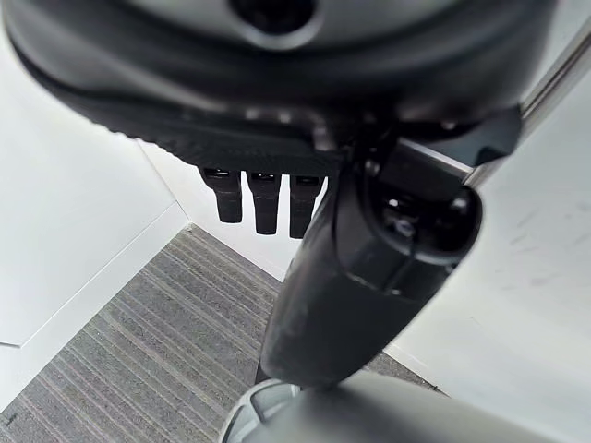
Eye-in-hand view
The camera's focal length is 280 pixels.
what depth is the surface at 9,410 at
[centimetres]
52 cm
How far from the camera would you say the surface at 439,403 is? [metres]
0.09 m
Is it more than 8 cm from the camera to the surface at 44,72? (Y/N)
N
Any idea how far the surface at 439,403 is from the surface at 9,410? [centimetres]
80 cm
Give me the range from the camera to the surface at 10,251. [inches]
15 in
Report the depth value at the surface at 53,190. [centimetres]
39 cm
